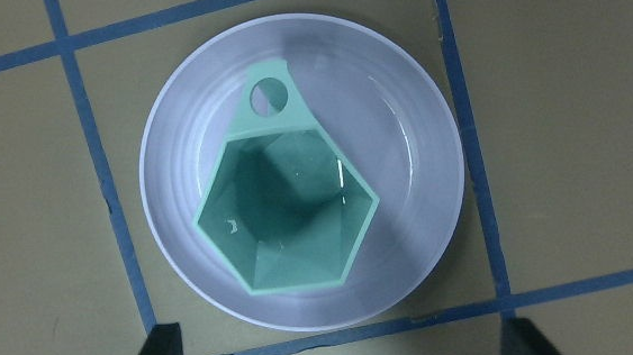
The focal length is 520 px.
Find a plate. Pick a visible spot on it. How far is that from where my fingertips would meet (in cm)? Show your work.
Where the fingertips would meet: at (338, 332), depth ≈ 16.0 cm
Plate: at (380, 107), depth ≈ 33.2 cm
Forward = object depth - fingertip depth = 33.2 - 16.0 = 17.2 cm
Right of the fingertips ≈ 4.0 cm
Down from the fingertips ≈ -8.2 cm
Distance = sqrt(forward^2 + right^2 + down^2) = sqrt(17.2^2 + 4.0^2 + (-8.2)^2) = 19.5 cm
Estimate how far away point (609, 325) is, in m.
0.35
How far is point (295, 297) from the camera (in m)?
0.35
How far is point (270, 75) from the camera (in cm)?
25.1
